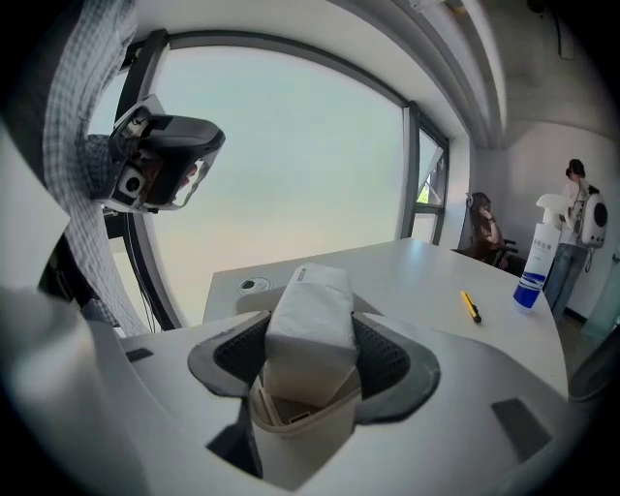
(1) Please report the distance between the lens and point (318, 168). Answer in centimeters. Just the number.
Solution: 71.8
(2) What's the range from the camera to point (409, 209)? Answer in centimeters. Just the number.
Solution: 101.6
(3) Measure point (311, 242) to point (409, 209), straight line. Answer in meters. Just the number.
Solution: 0.835
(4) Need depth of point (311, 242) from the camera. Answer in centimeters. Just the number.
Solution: 82.2
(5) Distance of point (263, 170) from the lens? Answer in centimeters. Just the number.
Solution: 61.9
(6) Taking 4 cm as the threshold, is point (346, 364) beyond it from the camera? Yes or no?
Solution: yes
